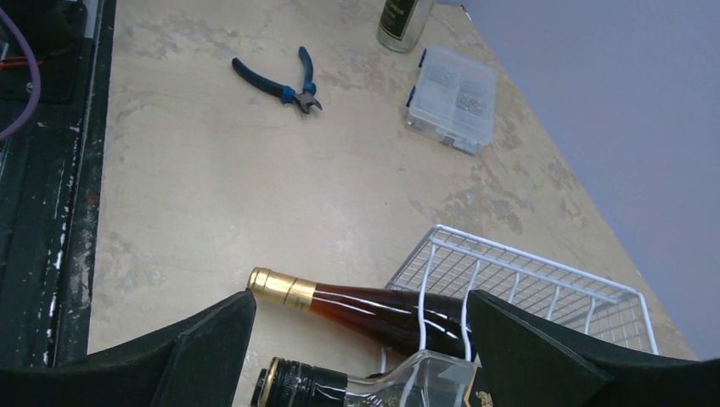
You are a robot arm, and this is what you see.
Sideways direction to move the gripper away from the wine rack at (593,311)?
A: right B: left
B: left
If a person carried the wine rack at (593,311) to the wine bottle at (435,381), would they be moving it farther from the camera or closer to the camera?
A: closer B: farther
A: closer
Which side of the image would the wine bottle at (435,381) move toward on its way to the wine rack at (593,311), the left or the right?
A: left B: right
B: right
